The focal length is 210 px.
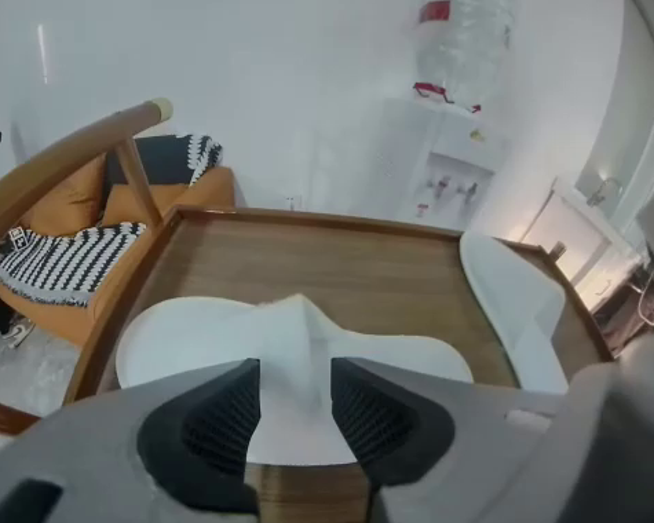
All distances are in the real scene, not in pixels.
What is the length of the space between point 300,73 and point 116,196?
829 mm

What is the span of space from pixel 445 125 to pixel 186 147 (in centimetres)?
80.3

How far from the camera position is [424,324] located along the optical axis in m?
0.193

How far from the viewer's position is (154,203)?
184 mm

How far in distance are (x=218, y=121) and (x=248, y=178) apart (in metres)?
0.246

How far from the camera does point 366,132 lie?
66.8cm

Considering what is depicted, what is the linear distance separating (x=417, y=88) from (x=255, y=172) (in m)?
0.624

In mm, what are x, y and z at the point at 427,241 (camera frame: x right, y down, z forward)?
(140, -27, 280)

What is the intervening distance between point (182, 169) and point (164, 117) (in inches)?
22.76

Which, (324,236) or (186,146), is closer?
(324,236)

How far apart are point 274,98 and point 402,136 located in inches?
16.97

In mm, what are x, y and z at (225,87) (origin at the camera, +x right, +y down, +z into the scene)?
(-321, -592, 517)

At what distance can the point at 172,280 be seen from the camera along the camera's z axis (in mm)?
166

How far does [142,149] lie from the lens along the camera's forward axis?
554 mm

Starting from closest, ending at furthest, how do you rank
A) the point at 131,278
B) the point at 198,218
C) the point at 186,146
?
the point at 131,278 → the point at 198,218 → the point at 186,146

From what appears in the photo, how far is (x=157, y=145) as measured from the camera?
563 millimetres

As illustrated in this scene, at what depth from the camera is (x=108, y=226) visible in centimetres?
52.3

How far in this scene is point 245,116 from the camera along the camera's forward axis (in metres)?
0.597

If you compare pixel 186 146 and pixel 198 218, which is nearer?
pixel 198 218

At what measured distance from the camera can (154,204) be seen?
0.603 ft

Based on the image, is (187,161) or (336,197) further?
(336,197)

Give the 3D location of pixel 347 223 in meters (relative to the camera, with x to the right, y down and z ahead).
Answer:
(0.027, -0.048, 0.262)

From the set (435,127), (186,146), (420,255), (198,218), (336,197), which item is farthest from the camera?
(336,197)
